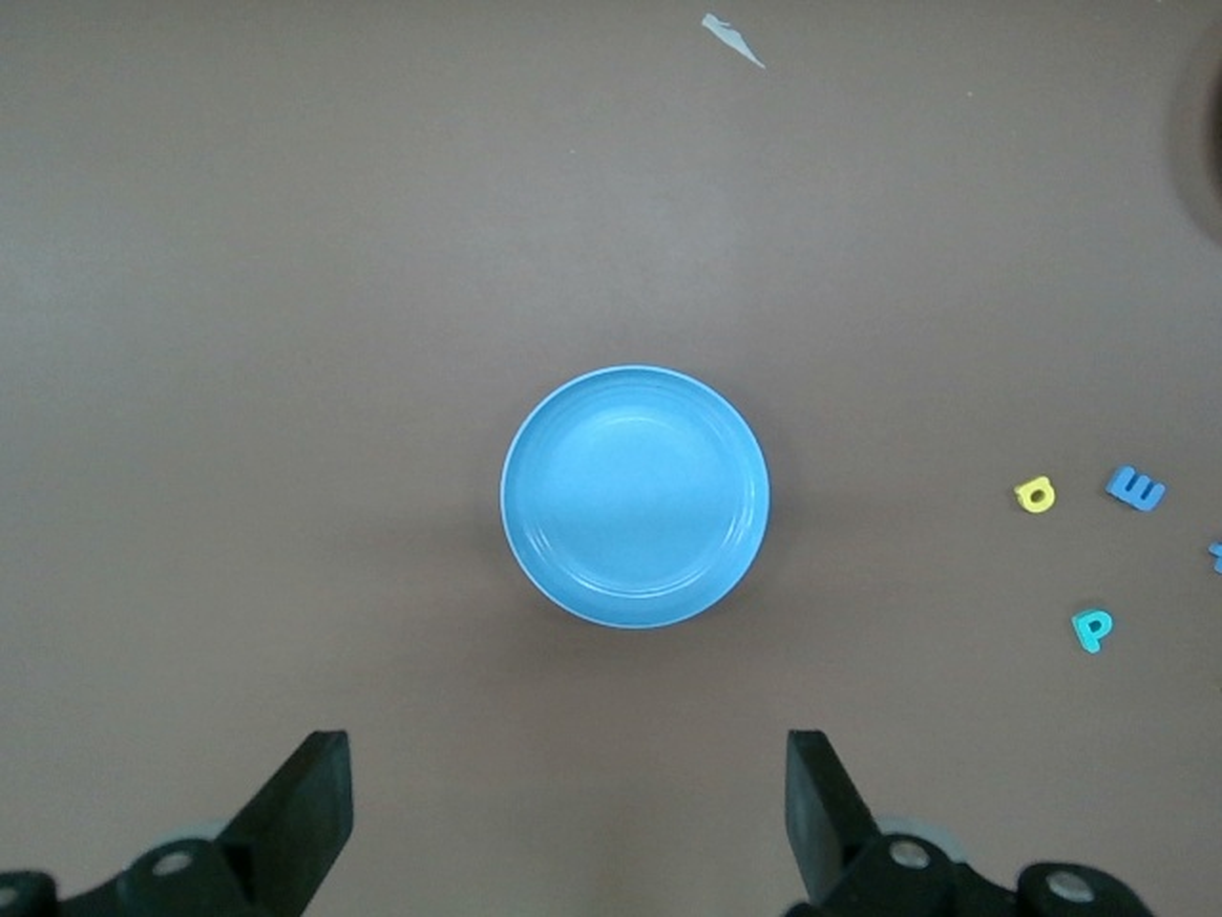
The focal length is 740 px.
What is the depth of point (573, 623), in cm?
58.6
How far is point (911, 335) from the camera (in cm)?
54.8
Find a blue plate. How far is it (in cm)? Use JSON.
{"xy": [634, 482], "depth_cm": 56.1}
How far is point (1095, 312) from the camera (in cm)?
54.3
